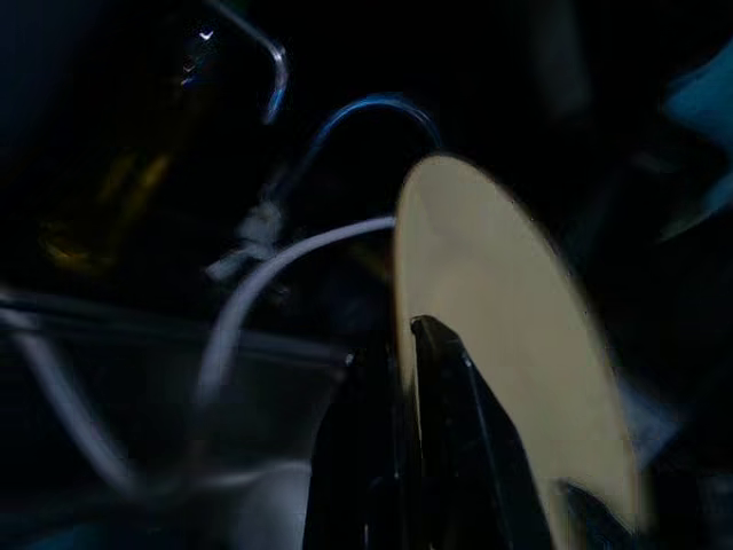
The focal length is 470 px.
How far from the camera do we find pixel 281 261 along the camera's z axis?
39.7cm

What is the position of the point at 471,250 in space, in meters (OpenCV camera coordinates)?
(0.041, -0.008, 0.189)

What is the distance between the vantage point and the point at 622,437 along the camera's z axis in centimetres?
22.6

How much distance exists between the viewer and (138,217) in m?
0.41

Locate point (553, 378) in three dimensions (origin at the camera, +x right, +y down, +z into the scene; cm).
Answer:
(8.3, 4.9, 20.9)

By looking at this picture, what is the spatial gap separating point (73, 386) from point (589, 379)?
0.38 m

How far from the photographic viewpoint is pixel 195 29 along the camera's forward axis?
35.7 centimetres

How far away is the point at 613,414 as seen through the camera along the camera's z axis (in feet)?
0.75

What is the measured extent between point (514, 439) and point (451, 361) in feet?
0.05

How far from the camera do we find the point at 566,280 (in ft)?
0.79

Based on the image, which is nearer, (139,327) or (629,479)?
(629,479)

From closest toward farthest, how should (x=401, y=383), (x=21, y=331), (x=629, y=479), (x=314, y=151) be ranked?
(x=401, y=383) → (x=629, y=479) → (x=21, y=331) → (x=314, y=151)

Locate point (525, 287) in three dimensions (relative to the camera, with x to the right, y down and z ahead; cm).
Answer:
(7.1, 0.7, 21.4)

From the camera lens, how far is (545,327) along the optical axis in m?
0.22

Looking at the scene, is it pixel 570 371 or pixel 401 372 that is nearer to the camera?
pixel 401 372

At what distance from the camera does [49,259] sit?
15.01 inches

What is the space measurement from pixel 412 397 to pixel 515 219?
0.15m

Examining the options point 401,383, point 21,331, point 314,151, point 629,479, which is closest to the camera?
point 401,383

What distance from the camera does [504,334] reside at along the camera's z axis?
7.65 inches

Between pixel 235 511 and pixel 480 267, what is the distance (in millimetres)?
473

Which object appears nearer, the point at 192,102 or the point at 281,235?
the point at 192,102

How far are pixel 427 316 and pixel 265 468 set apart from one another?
55.5cm
